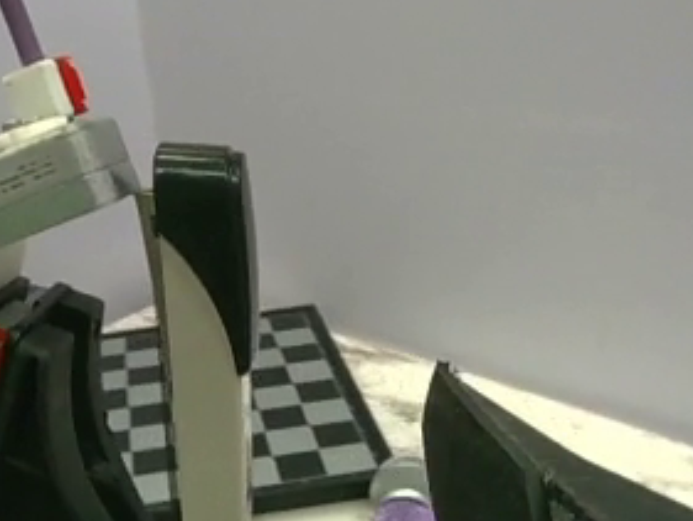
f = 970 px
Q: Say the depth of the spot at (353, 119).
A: ~89.4 cm.
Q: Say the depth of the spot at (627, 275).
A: ~77.0 cm.
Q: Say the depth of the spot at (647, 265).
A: ~75.8 cm.
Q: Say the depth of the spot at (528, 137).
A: ~78.7 cm.
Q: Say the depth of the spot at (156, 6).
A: ~101.4 cm.
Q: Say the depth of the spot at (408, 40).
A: ~82.9 cm.
